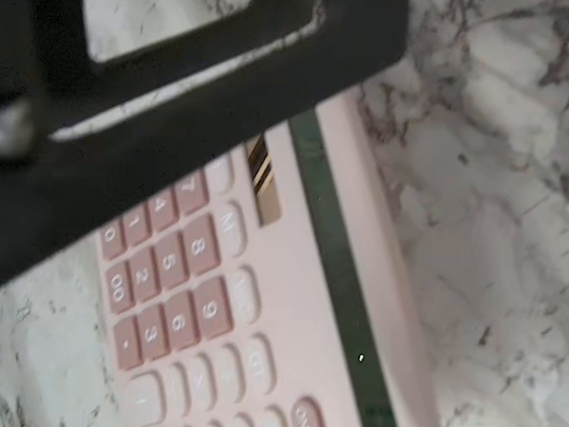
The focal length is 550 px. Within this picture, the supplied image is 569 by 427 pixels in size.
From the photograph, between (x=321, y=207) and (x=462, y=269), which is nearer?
(x=321, y=207)

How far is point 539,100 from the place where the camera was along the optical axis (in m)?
0.16

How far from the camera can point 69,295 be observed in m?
0.27

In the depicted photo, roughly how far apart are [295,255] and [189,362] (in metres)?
0.05

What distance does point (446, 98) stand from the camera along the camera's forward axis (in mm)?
177

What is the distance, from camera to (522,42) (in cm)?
16.6

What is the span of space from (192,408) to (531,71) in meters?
0.14

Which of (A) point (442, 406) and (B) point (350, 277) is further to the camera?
(A) point (442, 406)

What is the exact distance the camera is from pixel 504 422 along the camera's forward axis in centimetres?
15.9

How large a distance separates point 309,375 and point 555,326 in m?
0.07

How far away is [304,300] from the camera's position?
146 millimetres

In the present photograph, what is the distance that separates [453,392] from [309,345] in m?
0.06

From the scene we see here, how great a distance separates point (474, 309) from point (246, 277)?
7.0cm

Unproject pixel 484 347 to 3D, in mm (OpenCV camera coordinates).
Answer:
(61, 38, 164)

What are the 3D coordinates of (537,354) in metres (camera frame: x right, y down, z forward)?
(0.074, 0.038, 0.156)

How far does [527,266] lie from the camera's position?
159 mm

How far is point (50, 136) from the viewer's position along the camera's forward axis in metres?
0.07

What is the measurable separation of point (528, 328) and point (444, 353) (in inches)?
1.04

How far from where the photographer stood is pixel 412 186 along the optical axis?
0.593 feet

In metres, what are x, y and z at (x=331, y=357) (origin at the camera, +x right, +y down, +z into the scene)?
(0.012, 0.033, 0.138)
